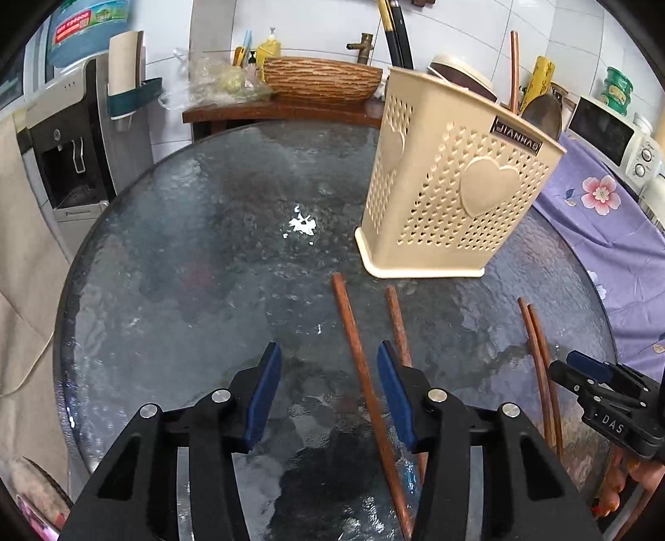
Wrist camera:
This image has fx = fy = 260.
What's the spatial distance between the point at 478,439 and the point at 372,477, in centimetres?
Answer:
8.4 centimetres
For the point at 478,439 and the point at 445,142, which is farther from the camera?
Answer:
the point at 445,142
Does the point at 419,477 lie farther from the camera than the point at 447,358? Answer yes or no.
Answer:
no
